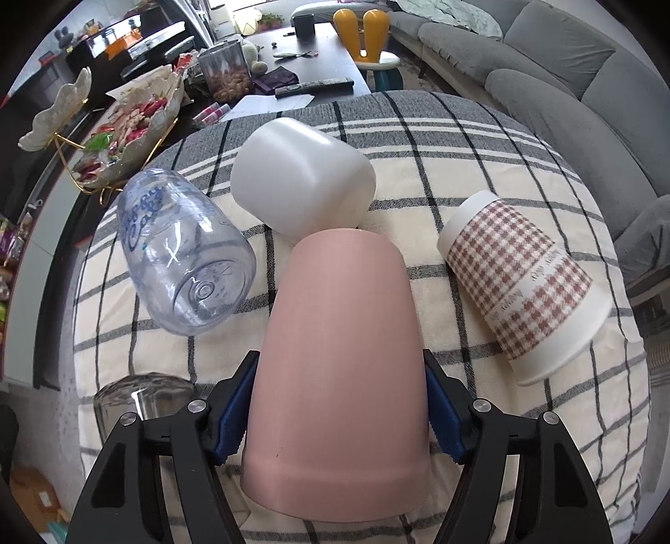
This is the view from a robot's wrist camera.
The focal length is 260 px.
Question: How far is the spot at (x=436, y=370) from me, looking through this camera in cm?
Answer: 9.2 cm.

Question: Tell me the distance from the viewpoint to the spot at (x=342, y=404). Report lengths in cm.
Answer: 6.9 cm.

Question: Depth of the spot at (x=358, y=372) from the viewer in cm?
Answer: 7.5 cm.

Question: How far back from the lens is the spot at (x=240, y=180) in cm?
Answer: 12.5 cm.

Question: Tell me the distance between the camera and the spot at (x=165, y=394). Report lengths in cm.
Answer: 10.1 cm.

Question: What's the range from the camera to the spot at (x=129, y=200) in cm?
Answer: 11.5 cm.

